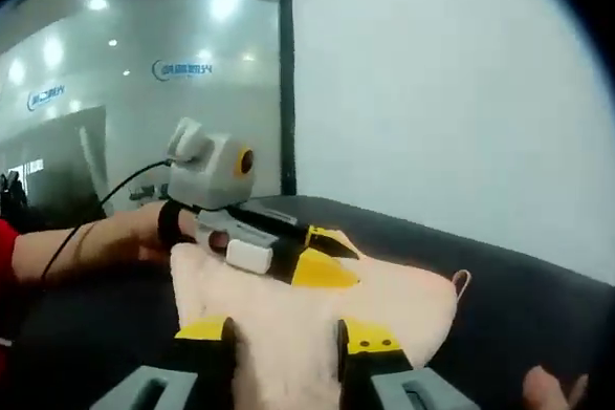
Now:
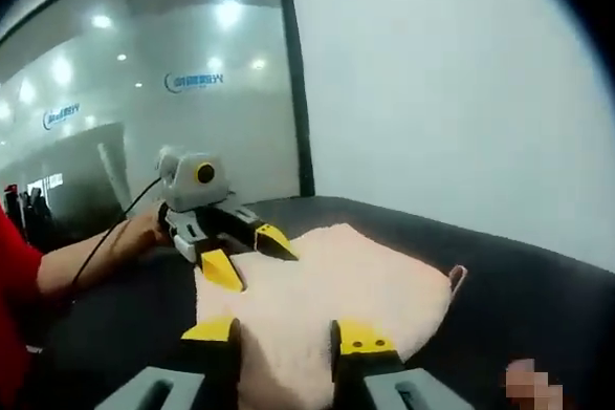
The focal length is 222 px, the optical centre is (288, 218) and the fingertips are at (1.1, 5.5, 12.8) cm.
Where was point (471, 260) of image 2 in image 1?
[472, 267]
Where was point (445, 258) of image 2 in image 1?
[445, 264]
